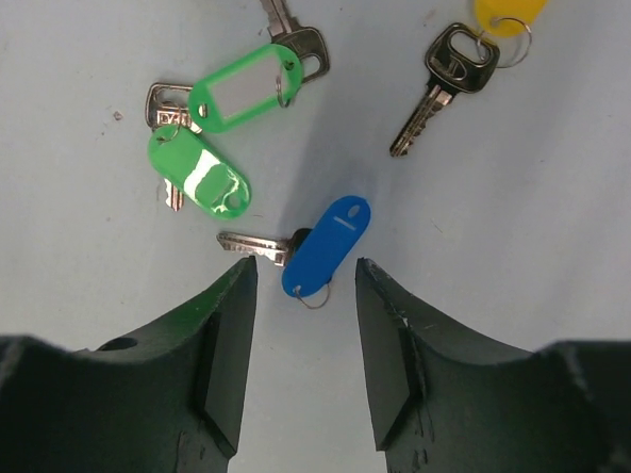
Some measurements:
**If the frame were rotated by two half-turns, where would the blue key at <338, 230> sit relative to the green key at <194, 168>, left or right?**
right

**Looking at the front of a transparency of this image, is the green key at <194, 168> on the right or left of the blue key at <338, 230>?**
left

